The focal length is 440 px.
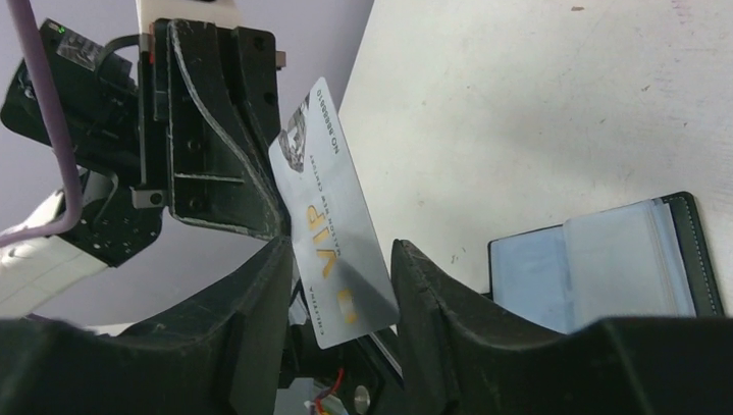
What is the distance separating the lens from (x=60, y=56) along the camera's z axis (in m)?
0.24

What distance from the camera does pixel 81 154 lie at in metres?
0.28

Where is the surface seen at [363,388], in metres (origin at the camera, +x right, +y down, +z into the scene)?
(-0.004, 0.204, 0.504)

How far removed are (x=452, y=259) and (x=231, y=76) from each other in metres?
0.28

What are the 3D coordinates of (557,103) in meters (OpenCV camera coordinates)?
(0.154, -0.084, 0.359)

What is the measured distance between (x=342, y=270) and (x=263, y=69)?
0.13m

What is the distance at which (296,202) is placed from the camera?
174mm

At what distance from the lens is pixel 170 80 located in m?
0.21

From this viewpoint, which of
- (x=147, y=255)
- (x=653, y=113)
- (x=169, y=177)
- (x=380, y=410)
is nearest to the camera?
(x=169, y=177)

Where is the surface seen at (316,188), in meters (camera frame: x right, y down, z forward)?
(-0.018, -0.007, 0.160)

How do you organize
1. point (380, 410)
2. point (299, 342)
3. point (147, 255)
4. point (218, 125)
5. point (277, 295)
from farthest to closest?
point (147, 255) > point (299, 342) > point (380, 410) > point (218, 125) > point (277, 295)

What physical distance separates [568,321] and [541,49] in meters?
0.23

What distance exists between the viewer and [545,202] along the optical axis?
0.35 m

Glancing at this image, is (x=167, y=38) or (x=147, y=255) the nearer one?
(x=167, y=38)

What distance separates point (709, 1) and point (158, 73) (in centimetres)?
32.7

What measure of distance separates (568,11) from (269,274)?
1.201 ft

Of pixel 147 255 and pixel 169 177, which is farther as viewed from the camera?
pixel 147 255

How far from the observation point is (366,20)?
73.7cm

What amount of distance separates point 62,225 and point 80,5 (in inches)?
16.64

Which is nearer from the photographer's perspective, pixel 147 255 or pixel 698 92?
pixel 698 92

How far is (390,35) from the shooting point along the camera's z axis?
61.6 cm

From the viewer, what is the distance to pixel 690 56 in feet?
0.92

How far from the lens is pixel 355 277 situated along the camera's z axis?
14.8cm
